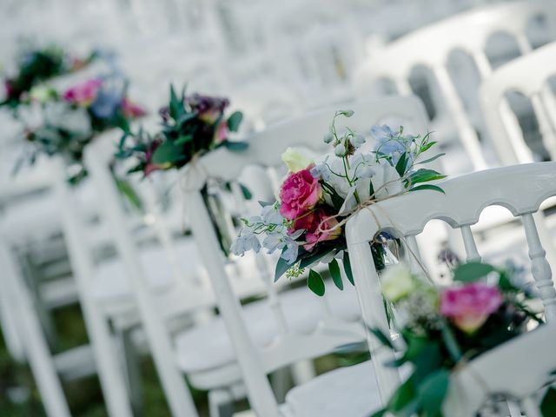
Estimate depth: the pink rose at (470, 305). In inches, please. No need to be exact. I'd say 41 in.
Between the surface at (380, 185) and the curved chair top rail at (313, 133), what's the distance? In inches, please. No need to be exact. Straight line: 16 in.
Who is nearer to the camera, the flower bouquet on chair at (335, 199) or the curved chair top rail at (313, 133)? The flower bouquet on chair is closer.
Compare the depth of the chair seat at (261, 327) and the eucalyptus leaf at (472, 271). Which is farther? The chair seat sits farther back.
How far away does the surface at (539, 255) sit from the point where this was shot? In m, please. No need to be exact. The depth is 1.22 m.
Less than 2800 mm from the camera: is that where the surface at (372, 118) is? Yes
